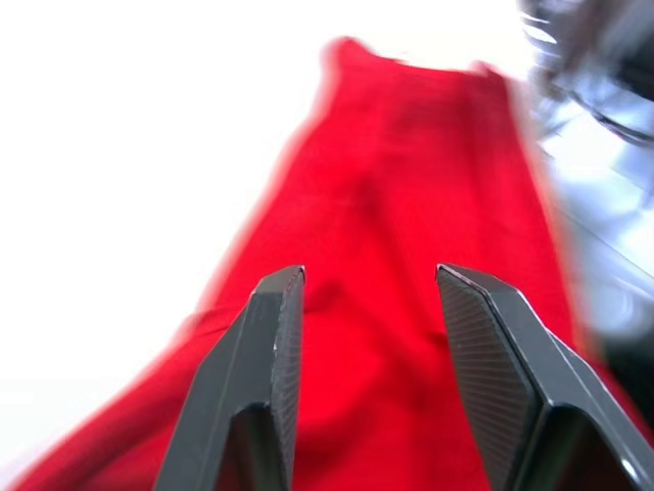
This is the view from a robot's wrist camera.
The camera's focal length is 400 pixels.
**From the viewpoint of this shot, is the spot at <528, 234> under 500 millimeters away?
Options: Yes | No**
Yes

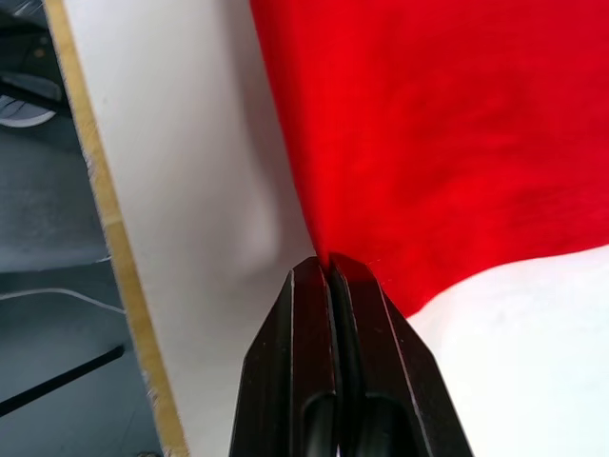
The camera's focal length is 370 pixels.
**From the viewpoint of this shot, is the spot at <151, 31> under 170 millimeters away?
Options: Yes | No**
Yes

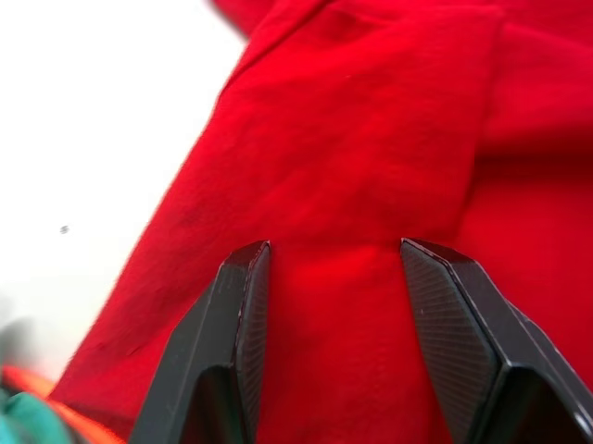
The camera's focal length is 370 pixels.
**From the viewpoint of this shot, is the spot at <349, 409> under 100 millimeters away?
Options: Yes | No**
Yes

